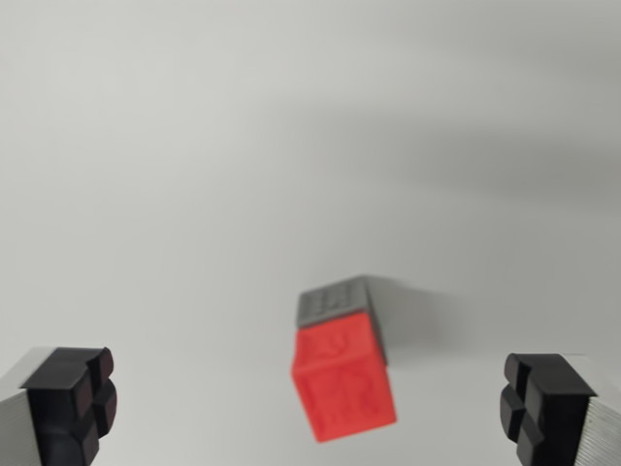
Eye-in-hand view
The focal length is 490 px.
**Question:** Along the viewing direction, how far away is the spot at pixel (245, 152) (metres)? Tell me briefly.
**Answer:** Depth: 0.366 meters.

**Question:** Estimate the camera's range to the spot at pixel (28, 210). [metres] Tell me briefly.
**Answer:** Around 0.384 meters.

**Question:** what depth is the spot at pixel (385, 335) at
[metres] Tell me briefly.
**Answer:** Its depth is about 0.405 meters.

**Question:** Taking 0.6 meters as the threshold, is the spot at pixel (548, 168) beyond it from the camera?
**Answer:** no

